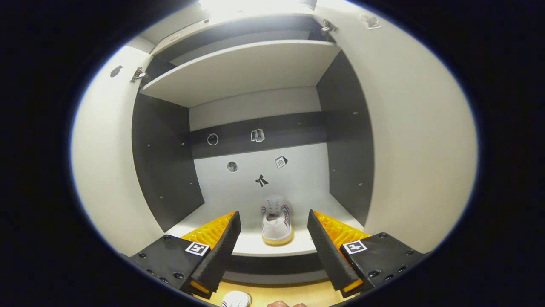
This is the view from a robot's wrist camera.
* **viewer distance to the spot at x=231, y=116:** 427 mm
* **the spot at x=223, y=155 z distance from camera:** 442 mm
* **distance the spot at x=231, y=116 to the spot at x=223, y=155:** 153 mm
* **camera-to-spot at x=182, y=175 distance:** 371 mm
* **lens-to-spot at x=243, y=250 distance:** 198 mm
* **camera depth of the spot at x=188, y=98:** 336 mm
